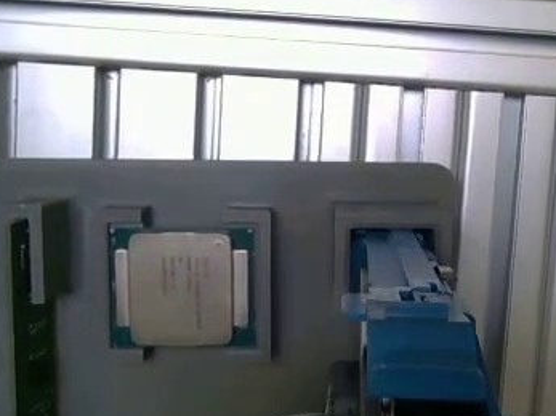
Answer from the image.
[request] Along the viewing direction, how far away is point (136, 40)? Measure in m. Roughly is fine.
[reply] 0.25
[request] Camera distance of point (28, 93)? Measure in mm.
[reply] 252
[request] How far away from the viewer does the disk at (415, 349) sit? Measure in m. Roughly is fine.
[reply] 0.12
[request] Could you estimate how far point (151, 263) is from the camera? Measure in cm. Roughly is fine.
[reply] 23
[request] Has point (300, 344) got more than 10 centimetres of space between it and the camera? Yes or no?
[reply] Yes
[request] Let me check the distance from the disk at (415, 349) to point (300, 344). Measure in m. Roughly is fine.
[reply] 0.13
